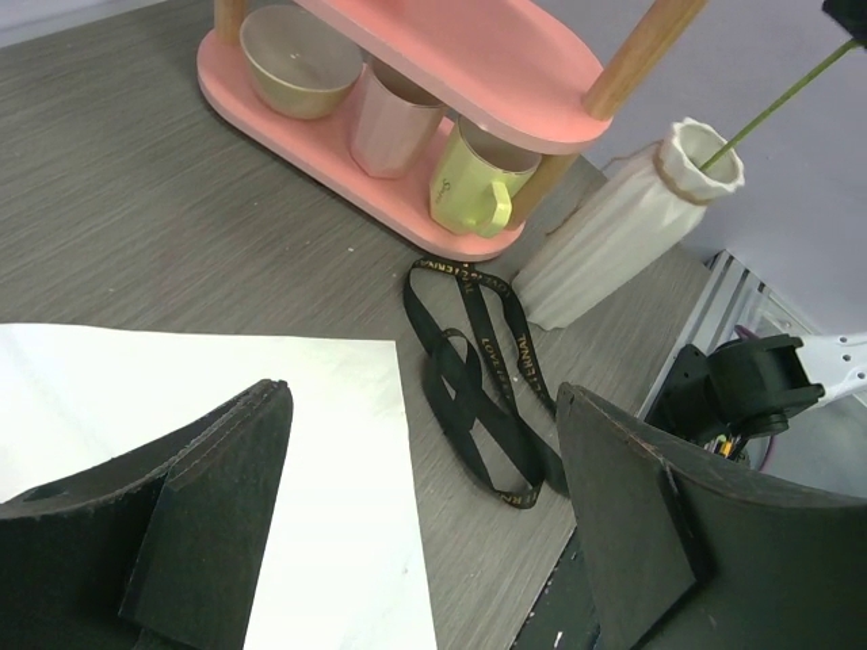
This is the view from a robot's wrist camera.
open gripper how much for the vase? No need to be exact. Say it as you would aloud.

Seven centimetres.

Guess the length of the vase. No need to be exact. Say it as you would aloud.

Twenty-four centimetres.

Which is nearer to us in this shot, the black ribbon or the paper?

The paper.

